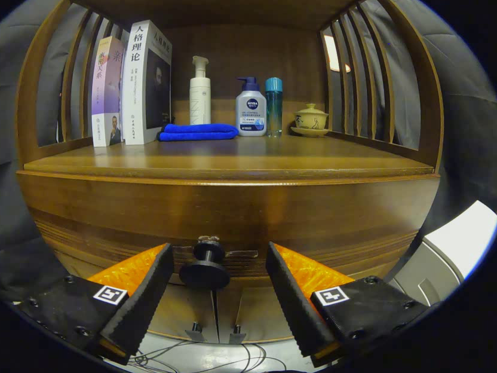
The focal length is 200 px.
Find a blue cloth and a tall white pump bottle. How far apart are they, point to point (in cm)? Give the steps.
Blue cloth: pixel (208, 131), depth: about 32.3 cm
Tall white pump bottle: pixel (200, 82), depth: about 35.0 cm
Difference across the image: about 12.6 cm
Depth difference = 35.0 - 32.3 = 2.7 cm
Straight-line distance = sqrt(difference across the image^2 + depth difference^2) = sqrt(12.6^2 + 2.7^2) = 12.9 cm
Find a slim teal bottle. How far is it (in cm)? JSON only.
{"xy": [275, 82], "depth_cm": 34.7}
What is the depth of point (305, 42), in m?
0.390
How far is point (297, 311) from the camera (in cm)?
6.4
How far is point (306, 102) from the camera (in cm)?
44.5
